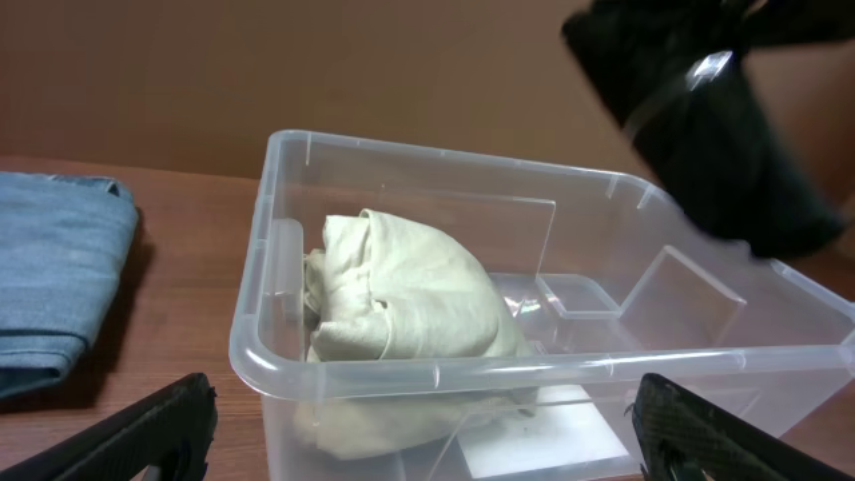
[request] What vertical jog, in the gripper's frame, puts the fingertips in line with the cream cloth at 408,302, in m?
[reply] down: 0.080
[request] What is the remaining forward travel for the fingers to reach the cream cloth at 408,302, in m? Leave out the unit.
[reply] 0.154
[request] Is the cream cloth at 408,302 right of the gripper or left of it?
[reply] left
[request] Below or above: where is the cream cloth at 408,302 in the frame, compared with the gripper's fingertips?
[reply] above
